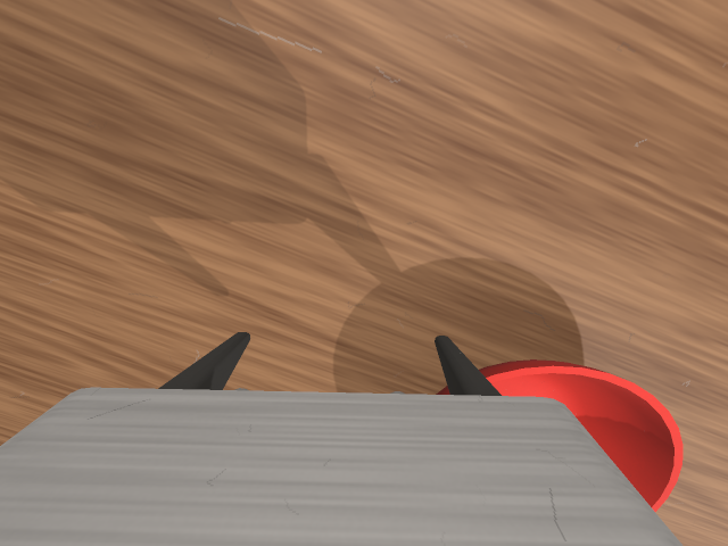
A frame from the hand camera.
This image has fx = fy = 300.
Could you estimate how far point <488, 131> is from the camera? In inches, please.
Estimated at 4.2 in.
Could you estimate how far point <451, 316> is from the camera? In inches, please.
Estimated at 5.3 in.
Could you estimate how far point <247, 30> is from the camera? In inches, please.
Estimated at 3.9 in.
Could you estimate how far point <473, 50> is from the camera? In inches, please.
Estimated at 3.9 in.
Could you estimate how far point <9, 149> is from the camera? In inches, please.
Estimated at 4.6 in.
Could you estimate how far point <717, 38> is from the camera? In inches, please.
Estimated at 3.7 in.
